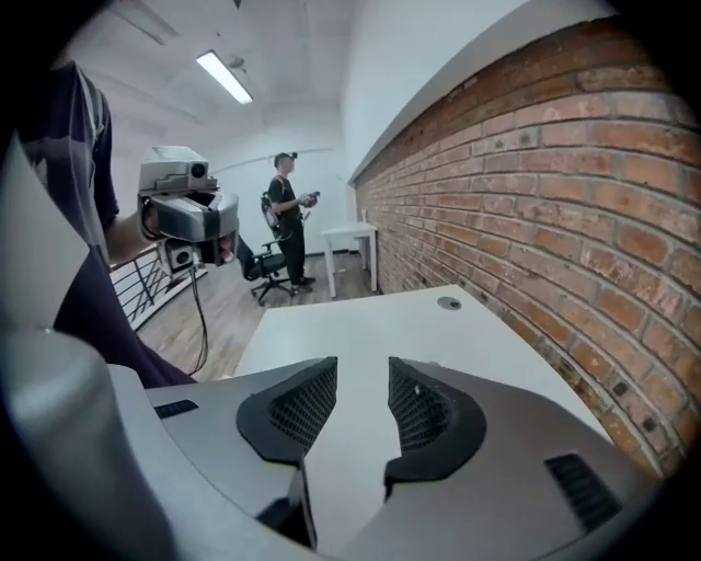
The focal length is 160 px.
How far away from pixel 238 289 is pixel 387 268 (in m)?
2.336

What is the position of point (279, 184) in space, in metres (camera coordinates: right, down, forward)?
(-0.784, -0.980, 1.488)

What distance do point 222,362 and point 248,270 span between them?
1010 millimetres

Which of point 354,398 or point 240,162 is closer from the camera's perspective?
point 354,398

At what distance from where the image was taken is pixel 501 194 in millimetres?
327

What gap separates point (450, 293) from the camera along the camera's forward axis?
0.448 meters

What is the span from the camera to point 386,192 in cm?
124.9

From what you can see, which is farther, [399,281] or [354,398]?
[399,281]

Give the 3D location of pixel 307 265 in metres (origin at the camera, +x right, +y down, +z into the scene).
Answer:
(-0.911, -0.260, 3.032)

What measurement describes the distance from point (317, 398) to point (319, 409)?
1.2 centimetres

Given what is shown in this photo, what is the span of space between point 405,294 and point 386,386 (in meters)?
0.283

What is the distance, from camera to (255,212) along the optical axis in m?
2.961

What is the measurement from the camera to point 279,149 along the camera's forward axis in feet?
8.290

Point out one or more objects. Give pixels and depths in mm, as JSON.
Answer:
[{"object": "small white table", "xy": [349, 230], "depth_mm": 1725}, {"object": "office chair", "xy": [257, 268], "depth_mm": 1732}, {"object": "person", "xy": [287, 220], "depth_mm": 1656}]

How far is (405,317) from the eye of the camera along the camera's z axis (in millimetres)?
380

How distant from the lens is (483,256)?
43.5 cm

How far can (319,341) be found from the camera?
333mm

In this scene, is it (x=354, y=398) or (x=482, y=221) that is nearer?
(x=354, y=398)
